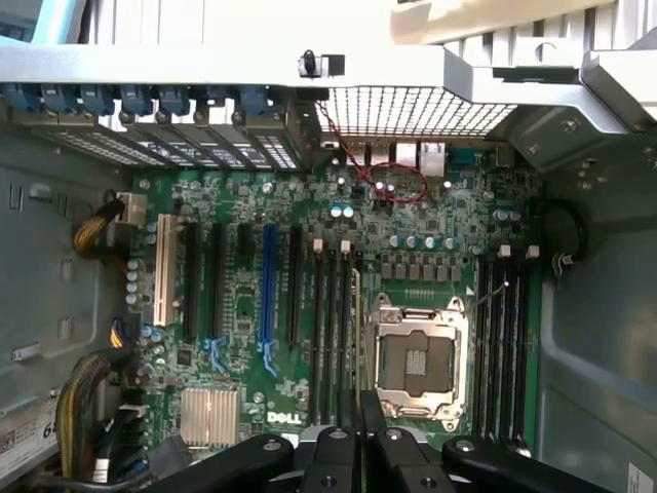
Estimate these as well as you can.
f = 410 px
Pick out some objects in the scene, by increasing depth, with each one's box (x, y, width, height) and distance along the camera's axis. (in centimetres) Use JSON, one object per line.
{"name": "black yellow cable bundle", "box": [55, 352, 56, 127], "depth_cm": 24.1}
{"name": "black yellow cable bundle", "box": [73, 198, 52, 72], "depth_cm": 25.5}
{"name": "black RAM slot", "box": [485, 262, 19, 179], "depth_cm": 30.2}
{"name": "black RAM slot", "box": [499, 261, 17, 183], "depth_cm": 30.2}
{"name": "black RAM slot", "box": [472, 257, 18, 178], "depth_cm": 30.2}
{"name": "black RAM slot", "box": [512, 262, 19, 182], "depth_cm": 30.3}
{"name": "blue expansion slot", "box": [258, 224, 19, 153], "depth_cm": 30.7}
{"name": "silver CPU socket", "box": [369, 294, 99, 137], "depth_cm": 30.9}
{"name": "white expansion slot", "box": [154, 215, 24, 111], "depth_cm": 31.0}
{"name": "thin red wire", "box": [317, 103, 111, 100], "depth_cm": 31.0}
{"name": "black RAM slot", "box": [287, 225, 17, 123], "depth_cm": 31.2}
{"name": "black RAM slot", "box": [321, 250, 17, 174], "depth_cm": 31.2}
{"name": "black RAM slot", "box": [337, 255, 15, 136], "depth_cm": 31.3}
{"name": "black RAM slot", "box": [309, 253, 15, 172], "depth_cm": 31.3}
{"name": "silver heatsink", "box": [181, 388, 58, 59], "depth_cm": 31.4}
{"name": "black RAM slot", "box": [183, 223, 18, 119], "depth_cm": 31.6}
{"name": "black RAM slot", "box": [208, 224, 19, 115], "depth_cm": 31.8}
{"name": "green motherboard", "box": [126, 148, 415, 305], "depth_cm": 32.0}

